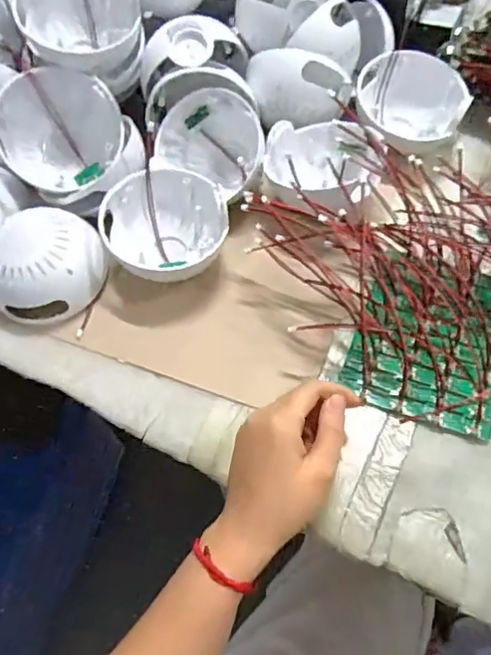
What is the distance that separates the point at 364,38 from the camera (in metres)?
0.600

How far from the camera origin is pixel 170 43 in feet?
1.779

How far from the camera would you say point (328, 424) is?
40.4 centimetres

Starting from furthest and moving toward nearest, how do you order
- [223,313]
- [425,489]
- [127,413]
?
[223,313], [127,413], [425,489]

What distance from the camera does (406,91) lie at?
60.5 cm

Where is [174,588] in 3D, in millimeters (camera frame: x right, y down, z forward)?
(-49, 181, 389)

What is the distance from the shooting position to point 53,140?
567mm

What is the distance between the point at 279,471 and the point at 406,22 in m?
0.529

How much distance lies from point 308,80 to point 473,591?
0.470 meters

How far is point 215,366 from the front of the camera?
1.612 ft

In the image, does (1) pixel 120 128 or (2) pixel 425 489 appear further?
(1) pixel 120 128

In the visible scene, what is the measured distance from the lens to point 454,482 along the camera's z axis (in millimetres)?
423

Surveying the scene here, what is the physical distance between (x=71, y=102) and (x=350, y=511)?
0.445 m

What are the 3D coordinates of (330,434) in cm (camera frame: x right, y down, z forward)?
(6.1, 7.7, 40.2)

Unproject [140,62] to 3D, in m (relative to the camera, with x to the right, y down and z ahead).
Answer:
(-0.104, -0.265, 0.568)

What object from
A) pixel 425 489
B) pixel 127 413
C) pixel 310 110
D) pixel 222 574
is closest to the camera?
pixel 222 574

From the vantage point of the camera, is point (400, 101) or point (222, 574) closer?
point (222, 574)

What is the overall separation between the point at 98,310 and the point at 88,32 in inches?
11.32

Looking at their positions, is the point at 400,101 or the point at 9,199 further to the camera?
the point at 400,101

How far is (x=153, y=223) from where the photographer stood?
0.559 m

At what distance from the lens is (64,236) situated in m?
0.502

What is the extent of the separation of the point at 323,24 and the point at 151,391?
392 mm

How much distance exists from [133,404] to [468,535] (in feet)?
0.912
